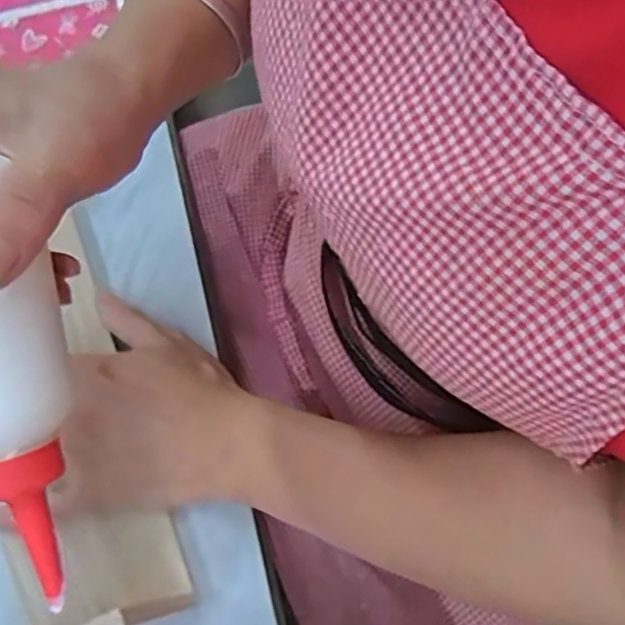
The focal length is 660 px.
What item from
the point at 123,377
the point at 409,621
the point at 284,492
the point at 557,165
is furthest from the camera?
the point at 409,621

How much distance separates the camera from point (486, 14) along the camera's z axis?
6.91 inches

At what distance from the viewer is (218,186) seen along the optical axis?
54.5 centimetres

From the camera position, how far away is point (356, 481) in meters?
0.302

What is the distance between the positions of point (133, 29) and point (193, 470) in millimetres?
217

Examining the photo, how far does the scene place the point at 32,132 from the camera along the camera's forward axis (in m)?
0.241

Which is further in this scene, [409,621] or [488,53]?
[409,621]

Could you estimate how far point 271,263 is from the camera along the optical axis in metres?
0.530

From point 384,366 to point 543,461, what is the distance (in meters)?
0.145

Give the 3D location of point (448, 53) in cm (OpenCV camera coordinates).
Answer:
(4.1, -7.7, 19.3)

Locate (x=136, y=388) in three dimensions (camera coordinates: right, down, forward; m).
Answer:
(-0.093, 0.040, 0.366)

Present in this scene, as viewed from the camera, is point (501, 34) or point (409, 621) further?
point (409, 621)

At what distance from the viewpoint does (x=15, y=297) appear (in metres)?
0.229

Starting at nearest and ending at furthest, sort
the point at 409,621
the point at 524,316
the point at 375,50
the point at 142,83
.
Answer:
the point at 524,316
the point at 375,50
the point at 142,83
the point at 409,621

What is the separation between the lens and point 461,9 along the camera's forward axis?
0.185 meters

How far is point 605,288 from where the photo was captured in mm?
162

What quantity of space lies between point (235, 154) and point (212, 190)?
0.118ft

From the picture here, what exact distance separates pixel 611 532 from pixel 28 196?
234mm

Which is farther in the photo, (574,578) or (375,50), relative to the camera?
(574,578)

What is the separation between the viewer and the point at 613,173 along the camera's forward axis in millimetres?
150

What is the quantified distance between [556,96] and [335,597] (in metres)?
0.445

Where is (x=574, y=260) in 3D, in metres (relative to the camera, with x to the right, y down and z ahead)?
(0.068, -0.013, 0.165)

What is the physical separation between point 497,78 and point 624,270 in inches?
2.48
